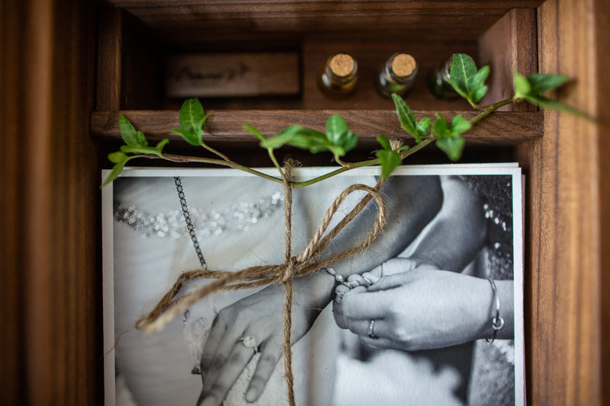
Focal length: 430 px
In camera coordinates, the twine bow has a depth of fifteen centimetres.
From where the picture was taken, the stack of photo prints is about sixteen centimetres away.
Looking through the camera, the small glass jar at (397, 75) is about seventeen centimetres away.
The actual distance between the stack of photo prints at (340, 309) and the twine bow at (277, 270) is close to three centimetres.
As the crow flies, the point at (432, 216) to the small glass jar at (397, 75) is six centimetres.
